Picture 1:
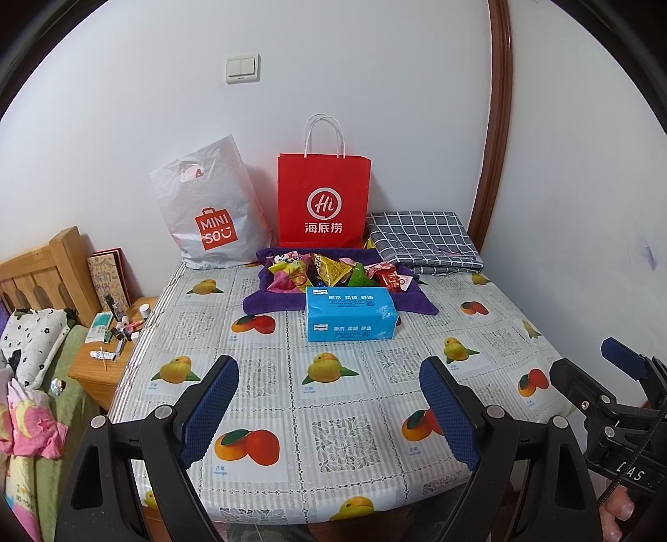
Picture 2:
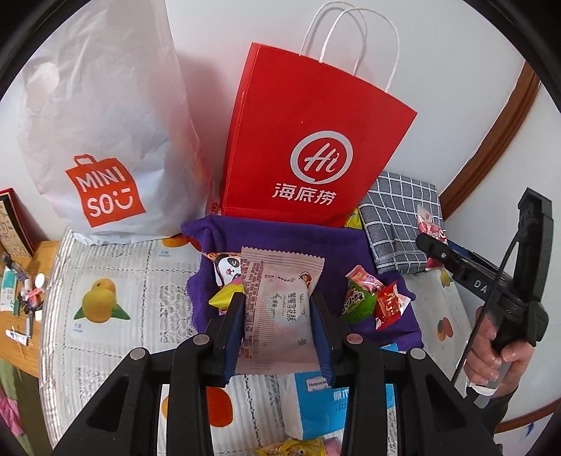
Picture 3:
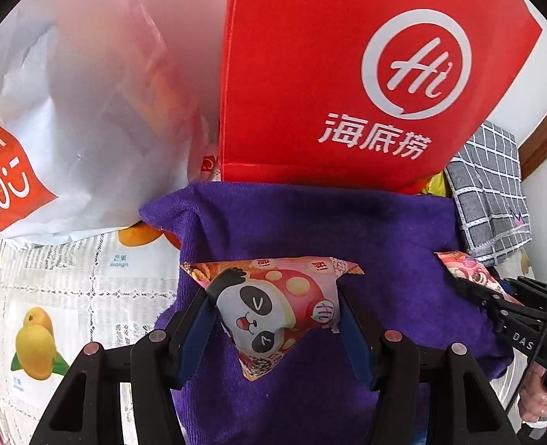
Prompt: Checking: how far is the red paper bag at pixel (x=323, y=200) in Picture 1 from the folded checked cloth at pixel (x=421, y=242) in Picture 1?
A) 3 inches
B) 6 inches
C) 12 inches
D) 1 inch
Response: C)

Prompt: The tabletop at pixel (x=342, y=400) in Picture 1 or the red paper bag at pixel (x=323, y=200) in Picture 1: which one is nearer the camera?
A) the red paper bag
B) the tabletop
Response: B)

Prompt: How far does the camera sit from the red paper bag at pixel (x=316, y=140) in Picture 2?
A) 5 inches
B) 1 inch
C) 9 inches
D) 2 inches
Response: C)

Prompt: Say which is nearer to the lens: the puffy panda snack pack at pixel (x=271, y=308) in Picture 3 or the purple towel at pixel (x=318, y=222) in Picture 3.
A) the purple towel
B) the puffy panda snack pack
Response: B)

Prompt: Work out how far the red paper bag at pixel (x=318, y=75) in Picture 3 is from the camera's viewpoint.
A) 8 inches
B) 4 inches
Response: B)

